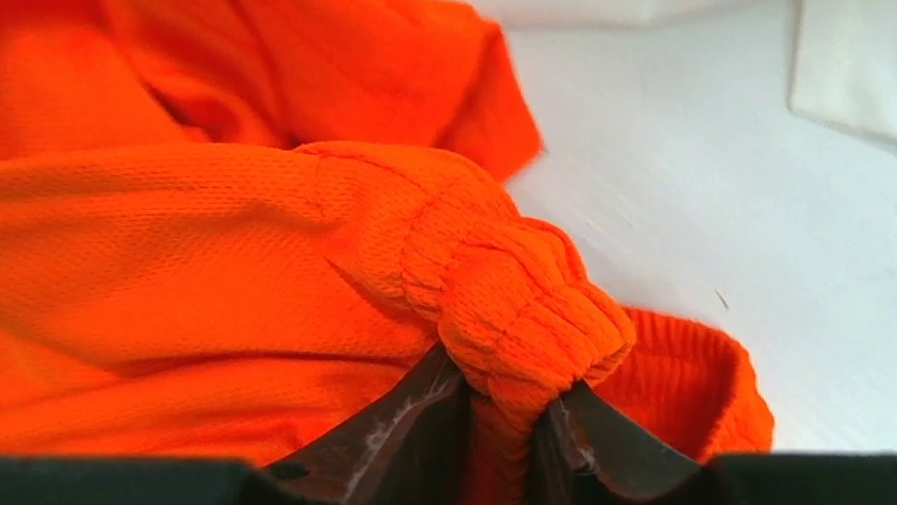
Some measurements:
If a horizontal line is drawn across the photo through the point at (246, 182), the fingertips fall below it.
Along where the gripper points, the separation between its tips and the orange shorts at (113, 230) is 2 cm.
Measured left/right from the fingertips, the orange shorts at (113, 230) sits 9 cm left.
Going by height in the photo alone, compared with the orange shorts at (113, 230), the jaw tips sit lower.
